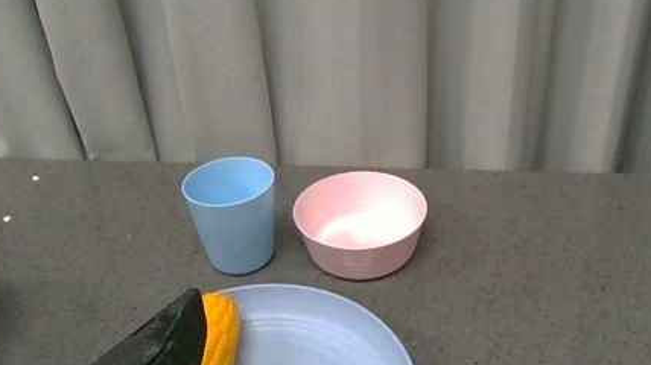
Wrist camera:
How long is the cup at pixel (242, 233) please (millimetres)? Roughly is fine.
approx. 101 mm
Camera distance of the cup at pixel (242, 233) (millimetres)? Roughly is fine.
approx. 505 mm
How wide should I open the fingers to get around the cup at pixel (242, 233) (millimetres)? Roughly is fine.
approx. 65 mm
